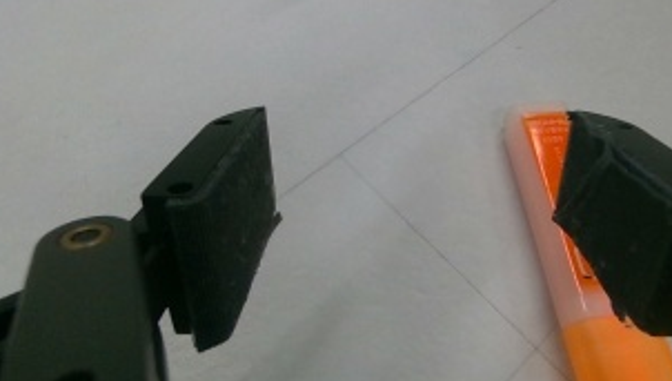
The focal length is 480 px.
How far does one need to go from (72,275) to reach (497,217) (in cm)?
13.1

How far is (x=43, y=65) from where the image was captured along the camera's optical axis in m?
0.200

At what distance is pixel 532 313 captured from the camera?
147 mm

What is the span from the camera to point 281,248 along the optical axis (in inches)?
6.32

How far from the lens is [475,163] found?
0.174 meters

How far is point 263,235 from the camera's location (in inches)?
4.28

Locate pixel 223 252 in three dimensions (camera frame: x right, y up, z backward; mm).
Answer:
(-19, -11, -87)

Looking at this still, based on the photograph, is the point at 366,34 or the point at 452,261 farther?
the point at 366,34

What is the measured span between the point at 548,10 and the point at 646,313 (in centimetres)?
17.6

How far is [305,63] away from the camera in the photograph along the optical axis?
0.199 meters

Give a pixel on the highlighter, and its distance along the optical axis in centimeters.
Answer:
(601, 357), 12.4 centimeters

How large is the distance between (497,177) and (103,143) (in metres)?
0.143

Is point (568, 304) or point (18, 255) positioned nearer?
point (568, 304)

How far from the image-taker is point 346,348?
14.4 centimetres

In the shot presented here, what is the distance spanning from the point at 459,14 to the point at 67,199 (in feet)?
0.562

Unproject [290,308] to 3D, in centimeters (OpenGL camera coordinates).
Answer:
(-1.4, -3.6, -15.1)

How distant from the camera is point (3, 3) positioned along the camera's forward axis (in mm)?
218

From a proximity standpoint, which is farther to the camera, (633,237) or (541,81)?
(541,81)
